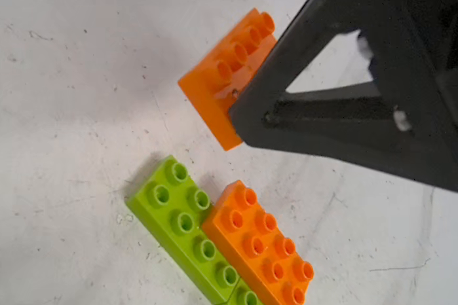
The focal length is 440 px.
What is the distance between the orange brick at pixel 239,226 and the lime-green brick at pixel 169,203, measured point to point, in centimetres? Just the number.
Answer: 3.4
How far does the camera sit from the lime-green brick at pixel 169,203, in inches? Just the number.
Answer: 7.8
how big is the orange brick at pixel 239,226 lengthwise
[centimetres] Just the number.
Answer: 6.5
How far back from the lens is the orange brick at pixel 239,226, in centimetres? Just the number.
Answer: 20.3
